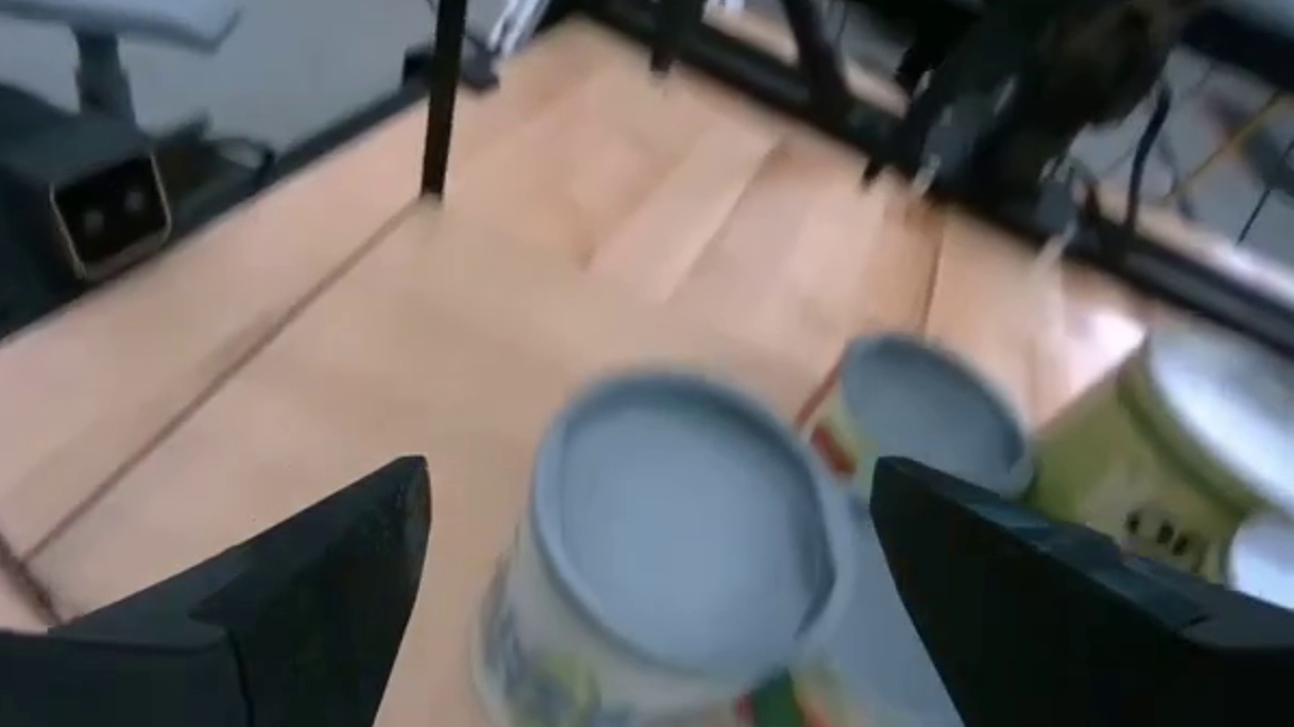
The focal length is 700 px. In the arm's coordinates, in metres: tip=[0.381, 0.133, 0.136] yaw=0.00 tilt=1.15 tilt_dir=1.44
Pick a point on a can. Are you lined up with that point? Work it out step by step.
Can: at (671, 583)
Where the gripper would land if lowered straight down: (609, 568)
Gap right in the image ≈ 0.012 m
Gap up in the image ≈ -0.001 m
Image right, in the arm's axes = (cos(yaw), sin(yaw)) = (cos(0.00), sin(0.00)) = (1.000, 0.000)
Image up, in the arm's axes = (-sin(yaw), cos(yaw)) = (0.000, 1.000)
Move = gap right × image right + gap up × image up = 0.012 × (1.000, 0.000) + (-0.001) × (0.000, 1.000) = (0.012, -0.001) m
New position = tip + move = (0.381, 0.133) + (0.012, -0.001) = (0.393, 0.132) m
Length of the move = √(0.012² + (-0.001)²) = 0.012 m
Lined up (within 0.02 m)? 0.012 < 0.02, so yes
